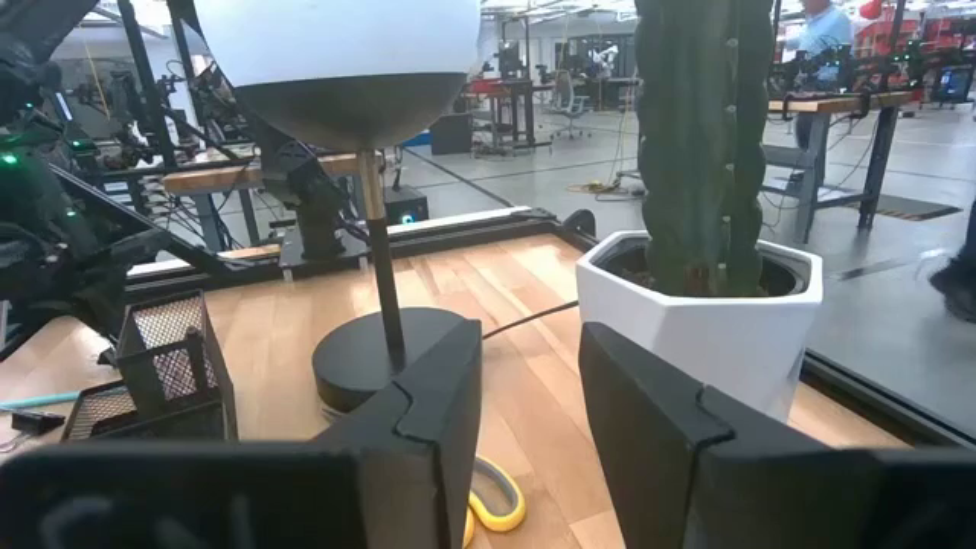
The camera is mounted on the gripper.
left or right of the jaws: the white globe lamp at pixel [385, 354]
left
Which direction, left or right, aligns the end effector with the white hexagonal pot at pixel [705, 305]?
right
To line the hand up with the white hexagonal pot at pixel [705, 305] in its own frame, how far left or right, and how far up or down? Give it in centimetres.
right by 9.7, down by 4.4
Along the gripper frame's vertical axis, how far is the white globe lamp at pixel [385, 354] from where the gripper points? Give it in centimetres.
down by 16.8
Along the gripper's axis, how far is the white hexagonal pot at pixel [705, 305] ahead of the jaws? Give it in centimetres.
12.7
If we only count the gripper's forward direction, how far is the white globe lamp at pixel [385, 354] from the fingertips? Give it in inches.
11.6
